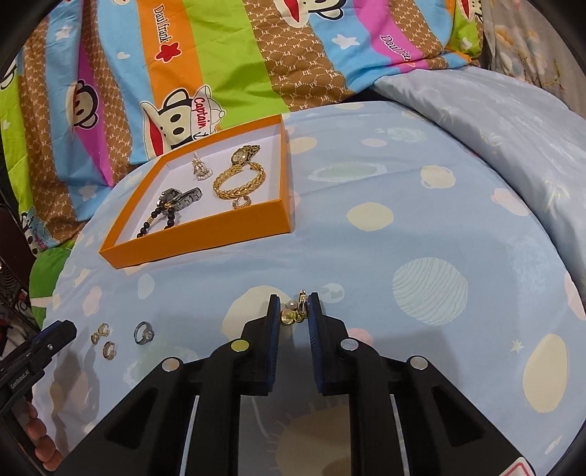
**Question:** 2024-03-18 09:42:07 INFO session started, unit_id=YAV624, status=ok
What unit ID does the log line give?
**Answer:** The log line gives the unit ID as YAV624.

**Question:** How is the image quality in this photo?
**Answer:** Clear, with soft, even light

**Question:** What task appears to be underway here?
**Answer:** Small pieces of jewelry seem to be getting picked up and sorted into a tray.

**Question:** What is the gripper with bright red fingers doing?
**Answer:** The gripper's fingers are black, not red, and they are at a small piece of jewelry.

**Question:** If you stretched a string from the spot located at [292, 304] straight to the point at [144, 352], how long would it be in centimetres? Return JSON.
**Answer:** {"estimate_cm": 12.1}

